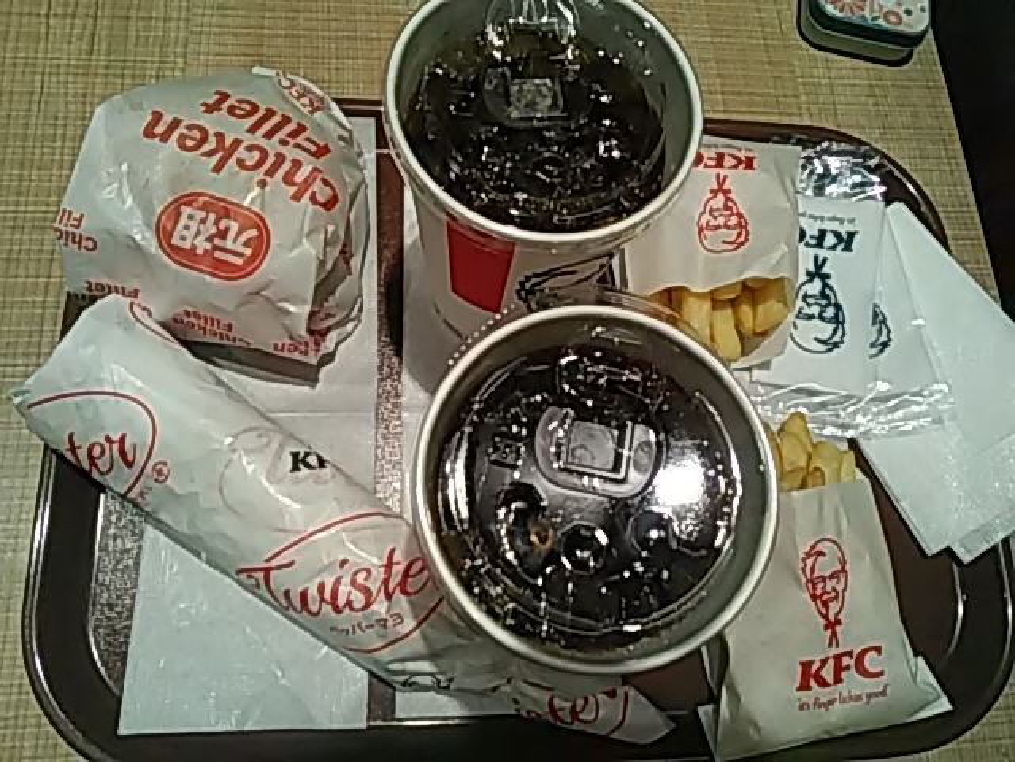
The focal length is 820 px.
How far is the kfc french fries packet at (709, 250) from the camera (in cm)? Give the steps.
Opposite edges: (735, 140), (735, 367)
Physical size ≈ 9.9 cm
Size in pixels = 367 − 140 = 227 px
Distance = focal length × physical size ÷ size in pixels = 820 × 9.9 ÷ 227 = 35.8 cm
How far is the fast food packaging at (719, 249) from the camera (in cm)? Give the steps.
Opposite edges: (734, 140), (735, 367)
Physical size ≈ 9.9 cm
Size in pixels = √((735 − 734)² + (367 − 140)²) = 227 px
Distance = focal length × physical size ÷ size in pixels = 820 × 9.9 ÷ 227 = 35.8 cm
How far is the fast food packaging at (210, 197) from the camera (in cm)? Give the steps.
Opposite edges: (54, 219), (367, 219)
Physical size ≈ 12.0 cm
Size in pixels = 367 − 54 = 313 px
Distance = focal length × physical size ÷ size in pixels = 820 × 12.0 ÷ 313 = 31.4 cm
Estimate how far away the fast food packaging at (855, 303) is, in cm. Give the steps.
Opposite edges: (842, 199), (842, 439)
Physical size ≈ 10.8 cm
Size in pixels = 439 − 199 = 240 px
Distance = focal length × physical size ÷ size in pixels = 820 × 10.8 ÷ 240 = 36.9 cm
